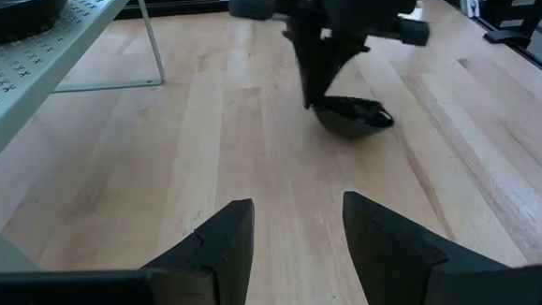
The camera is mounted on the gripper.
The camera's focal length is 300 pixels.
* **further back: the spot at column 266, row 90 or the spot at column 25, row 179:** the spot at column 266, row 90
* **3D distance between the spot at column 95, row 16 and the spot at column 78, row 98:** 20.5 centimetres
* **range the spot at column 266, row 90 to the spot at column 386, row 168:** 18.3 centimetres
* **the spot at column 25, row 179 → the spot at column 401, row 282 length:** 36.3 centimetres
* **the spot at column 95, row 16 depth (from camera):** 23.9 centimetres
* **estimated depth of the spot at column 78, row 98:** 40.2 centimetres
